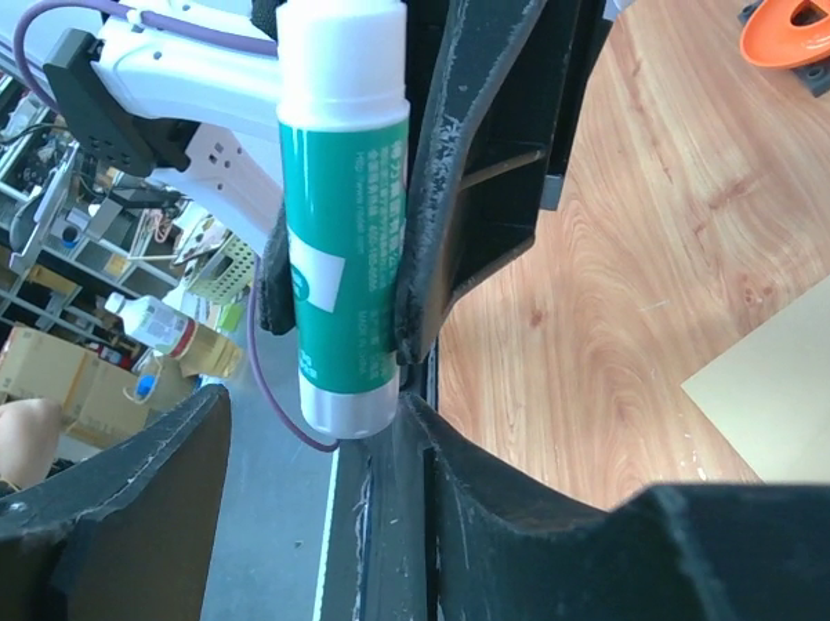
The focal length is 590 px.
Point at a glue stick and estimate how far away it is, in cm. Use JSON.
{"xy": [341, 35], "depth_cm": 7.7}
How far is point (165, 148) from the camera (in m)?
0.422
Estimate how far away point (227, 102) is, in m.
0.337
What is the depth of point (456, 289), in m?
0.125
